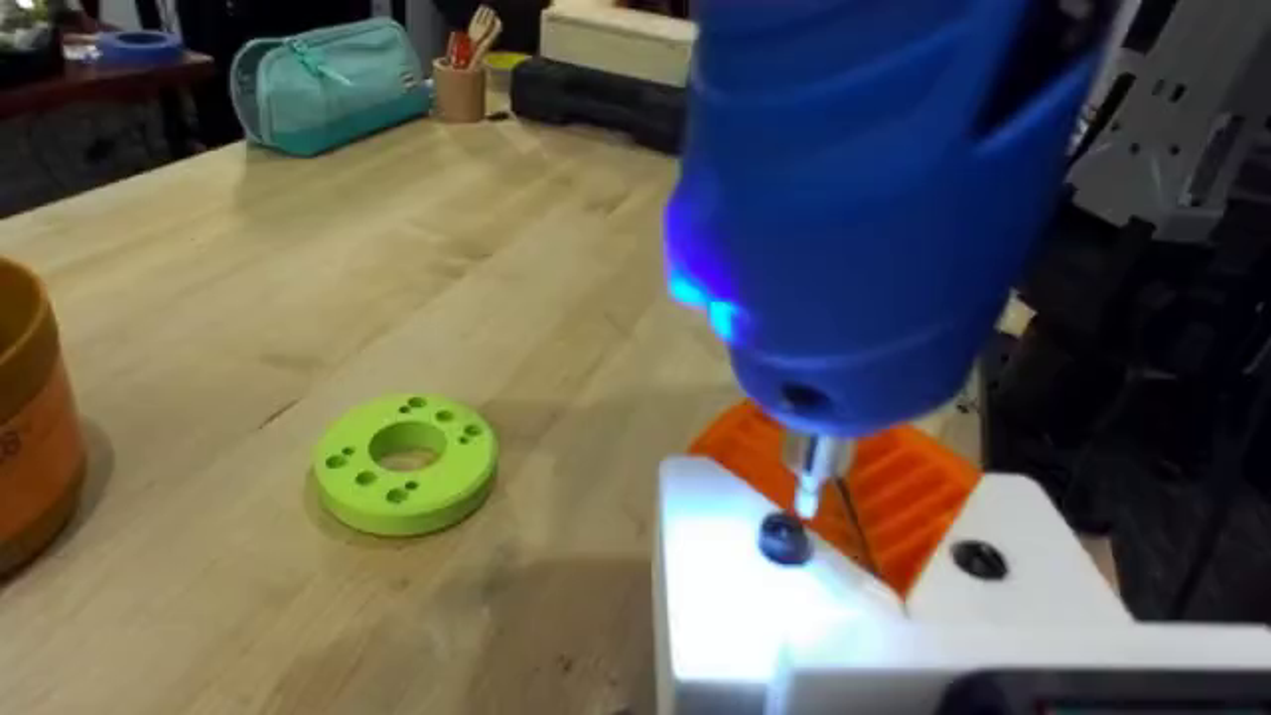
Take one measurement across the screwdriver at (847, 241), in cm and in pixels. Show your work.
Actual size ≈ 5.3 cm
Opposite edges: (668, 219), (1017, 263)
Size in pixels = √((1017 - 668)² + (263 - 219)²) = 352 px
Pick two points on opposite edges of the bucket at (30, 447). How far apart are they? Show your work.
Actual size ≈ 11.2 cm
Opposite edges: (43, 286), (43, 551)
Size in pixels = 551 - 286 = 265 px
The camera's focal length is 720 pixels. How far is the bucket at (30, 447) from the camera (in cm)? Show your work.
Depth = focal length · actual size / size in pixels = 720 · 11.2 / 265 = 30.4 cm
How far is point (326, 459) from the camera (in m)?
0.349
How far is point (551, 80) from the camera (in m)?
0.826
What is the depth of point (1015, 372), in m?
0.463
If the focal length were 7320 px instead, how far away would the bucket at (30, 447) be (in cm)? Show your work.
Depth = focal length · actual size / size in pixels = 7320 · 11.2 / 265 = 309.4 cm
